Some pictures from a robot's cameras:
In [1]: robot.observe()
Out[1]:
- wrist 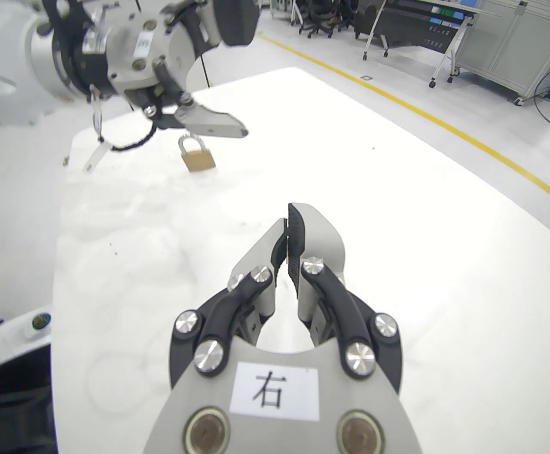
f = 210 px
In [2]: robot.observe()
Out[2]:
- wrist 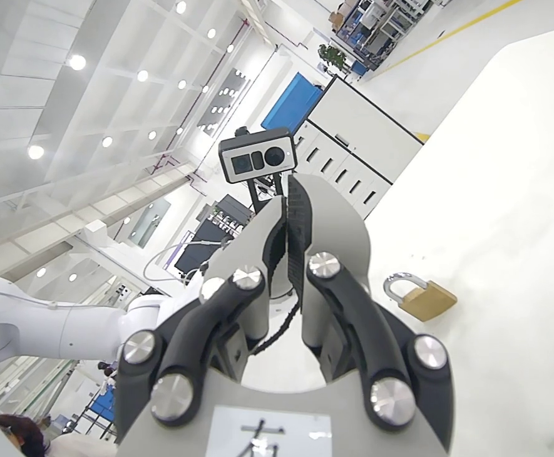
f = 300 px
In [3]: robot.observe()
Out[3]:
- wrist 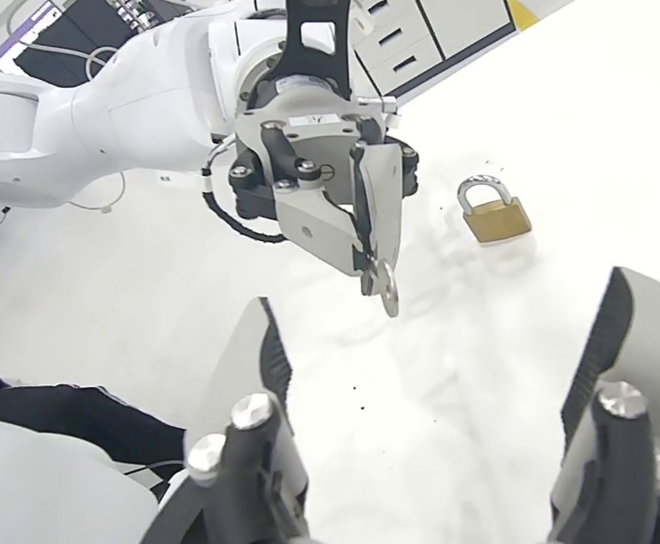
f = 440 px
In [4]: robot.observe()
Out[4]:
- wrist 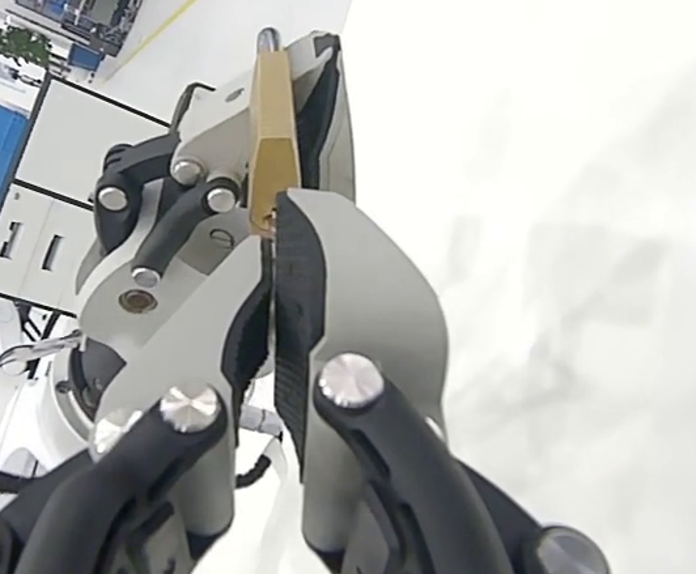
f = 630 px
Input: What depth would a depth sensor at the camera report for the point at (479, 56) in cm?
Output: 37.5 cm.
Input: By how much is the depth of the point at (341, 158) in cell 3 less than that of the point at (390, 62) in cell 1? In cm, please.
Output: 228.2 cm.
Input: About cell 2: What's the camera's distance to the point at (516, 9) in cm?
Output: 210.1 cm.
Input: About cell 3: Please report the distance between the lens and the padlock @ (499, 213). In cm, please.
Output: 30.8 cm.
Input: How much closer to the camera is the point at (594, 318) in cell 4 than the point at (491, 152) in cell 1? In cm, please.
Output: 118.4 cm.
